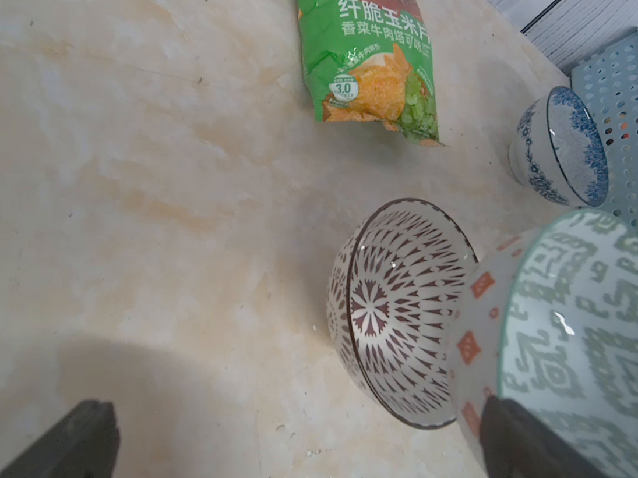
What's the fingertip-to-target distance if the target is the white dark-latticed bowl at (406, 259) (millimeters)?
172

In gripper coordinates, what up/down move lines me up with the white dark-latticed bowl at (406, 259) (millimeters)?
65 down

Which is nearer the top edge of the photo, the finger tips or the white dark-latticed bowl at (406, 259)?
the white dark-latticed bowl at (406, 259)

